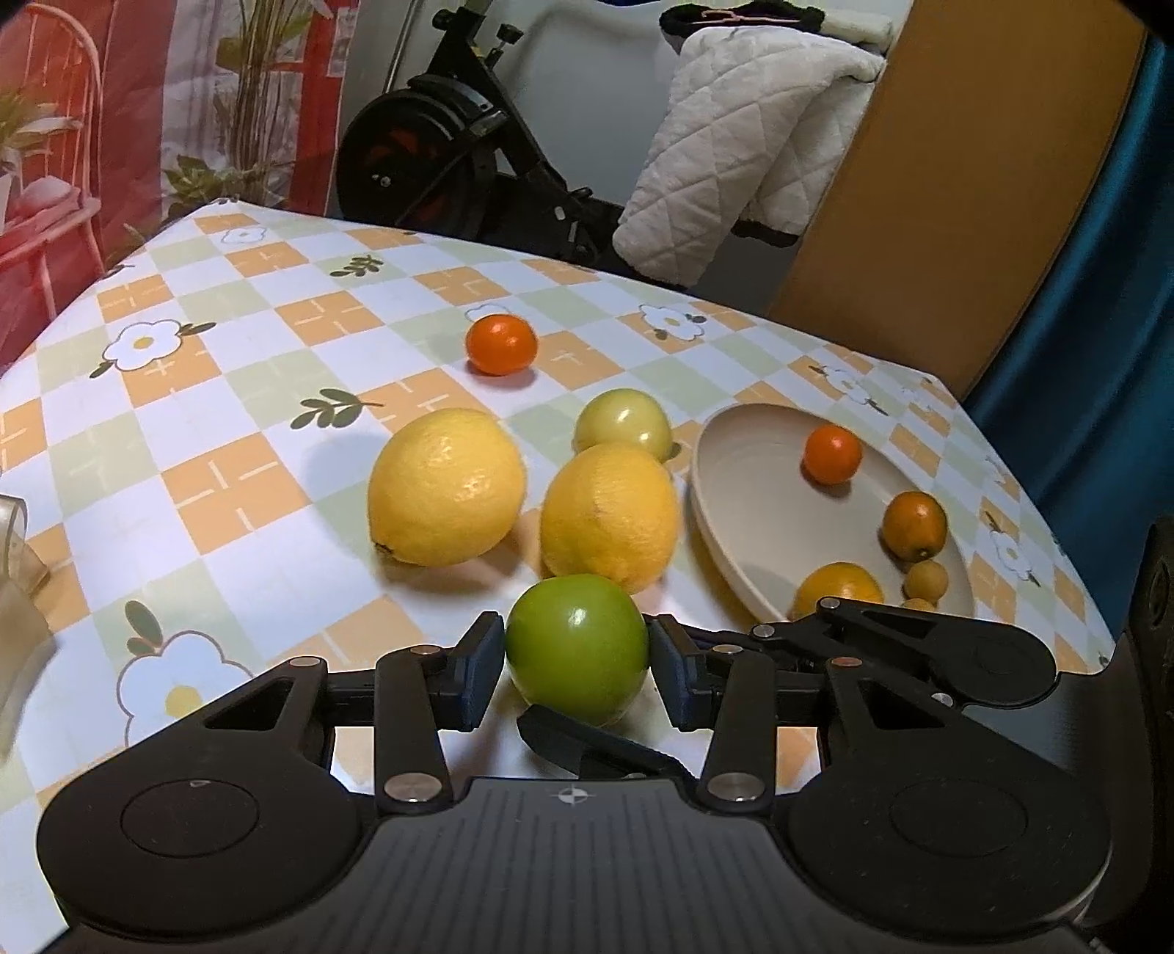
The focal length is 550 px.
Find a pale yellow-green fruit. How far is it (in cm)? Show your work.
Location: (622, 422)
Edges: (577, 418), (671, 427)
Size in the image = √((671 - 577)² + (427 - 418)²) = 94 px
Physical size ≈ 4.5 cm
Depth = focal length · physical size / size in the image = 550 · 4.5 / 94 = 26.3 cm
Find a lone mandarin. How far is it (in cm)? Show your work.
Location: (501, 343)
Edges: (464, 345), (538, 345)
Size in the image = 538 - 464 = 74 px
Physical size ≈ 4.2 cm
Depth = focal length · physical size / size in the image = 550 · 4.2 / 74 = 31.2 cm
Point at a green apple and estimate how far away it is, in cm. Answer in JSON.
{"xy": [577, 646], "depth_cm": 14.2}
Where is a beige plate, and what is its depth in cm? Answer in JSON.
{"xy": [742, 505], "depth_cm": 28.2}
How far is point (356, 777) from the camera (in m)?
0.14
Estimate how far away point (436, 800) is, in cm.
5.9
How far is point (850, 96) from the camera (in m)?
0.60
